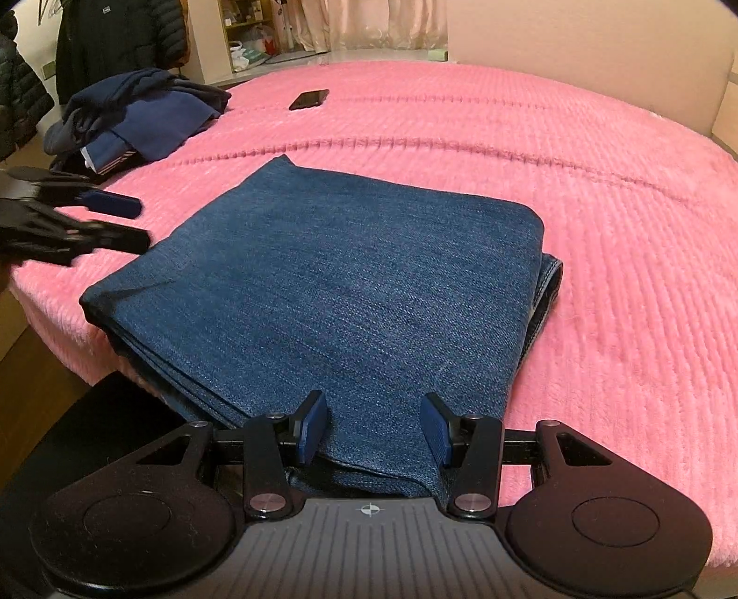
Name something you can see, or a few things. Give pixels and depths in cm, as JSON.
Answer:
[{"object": "black phone", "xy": [309, 99], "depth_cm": 70.0}, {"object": "pink bedspread", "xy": [581, 229], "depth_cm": 27.3}, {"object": "folded jeans", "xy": [324, 275], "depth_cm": 15.7}]

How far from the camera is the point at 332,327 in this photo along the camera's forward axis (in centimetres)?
13.6

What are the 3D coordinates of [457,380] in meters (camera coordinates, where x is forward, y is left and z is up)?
(0.116, -0.031, -0.028)

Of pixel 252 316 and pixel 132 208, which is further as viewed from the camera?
pixel 132 208

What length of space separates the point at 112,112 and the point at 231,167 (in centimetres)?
37.3

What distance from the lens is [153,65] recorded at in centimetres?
94.2

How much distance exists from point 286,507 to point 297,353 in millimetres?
80

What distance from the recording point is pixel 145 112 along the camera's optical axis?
20.77 inches

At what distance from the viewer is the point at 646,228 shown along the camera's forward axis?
27.6 cm

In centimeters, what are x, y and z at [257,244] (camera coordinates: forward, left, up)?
(21.3, 7.1, 3.6)

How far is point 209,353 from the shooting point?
137 mm

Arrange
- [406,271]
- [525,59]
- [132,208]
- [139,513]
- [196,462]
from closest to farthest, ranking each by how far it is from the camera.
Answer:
[139,513], [196,462], [406,271], [132,208], [525,59]

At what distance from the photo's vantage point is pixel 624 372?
17.3cm

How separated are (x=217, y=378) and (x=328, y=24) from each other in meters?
2.542

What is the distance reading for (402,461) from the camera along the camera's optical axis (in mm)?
102

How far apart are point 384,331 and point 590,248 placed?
22.9 cm

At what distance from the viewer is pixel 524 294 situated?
137 millimetres

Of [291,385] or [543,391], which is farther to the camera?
[543,391]
